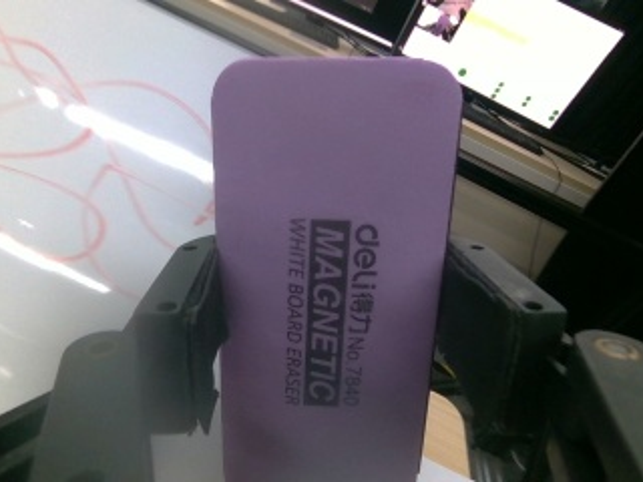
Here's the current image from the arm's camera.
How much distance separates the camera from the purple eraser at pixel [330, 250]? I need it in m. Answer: 0.087 metres
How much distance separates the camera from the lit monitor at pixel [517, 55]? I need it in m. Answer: 1.475 metres
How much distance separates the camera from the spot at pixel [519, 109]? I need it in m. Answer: 1.547 metres
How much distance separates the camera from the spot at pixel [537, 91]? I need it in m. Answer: 1.508 metres
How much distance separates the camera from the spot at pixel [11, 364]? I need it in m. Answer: 0.137 metres
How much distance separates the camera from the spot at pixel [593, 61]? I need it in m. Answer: 1.432 metres
